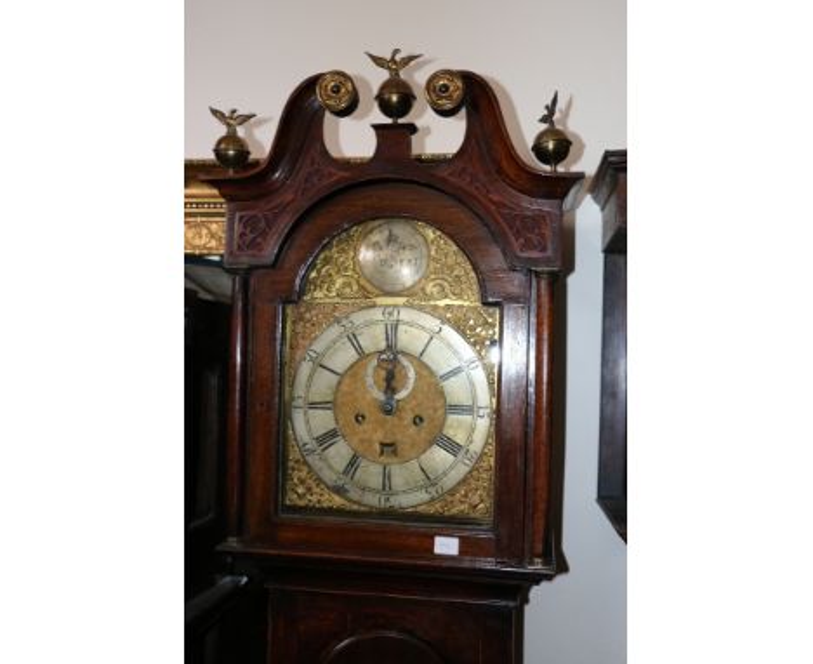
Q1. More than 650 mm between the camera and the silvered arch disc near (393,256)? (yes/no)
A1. Yes.

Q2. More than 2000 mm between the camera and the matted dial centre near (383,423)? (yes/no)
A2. No.

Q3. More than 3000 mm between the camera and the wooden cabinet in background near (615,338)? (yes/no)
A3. No.

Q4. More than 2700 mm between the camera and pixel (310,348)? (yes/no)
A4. No.

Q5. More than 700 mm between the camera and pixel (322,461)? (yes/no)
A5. Yes.

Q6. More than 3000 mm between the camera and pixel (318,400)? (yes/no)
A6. No.

